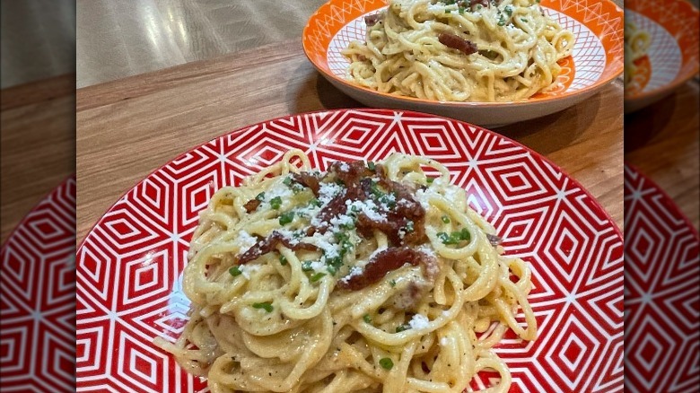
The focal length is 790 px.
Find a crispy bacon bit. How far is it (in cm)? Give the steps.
Location: (382, 266)
Opposite edges: (338, 287), (422, 252)
Size in the image = √((422 - 338)² + (287 - 252)²) = 91 px
Real size ≈ 4.0 cm
Distance = focal length · real size / size in the image = 790 · 4.0 / 91 = 34.7 cm
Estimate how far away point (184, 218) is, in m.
0.419
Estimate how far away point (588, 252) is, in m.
0.375
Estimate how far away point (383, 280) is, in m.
0.353
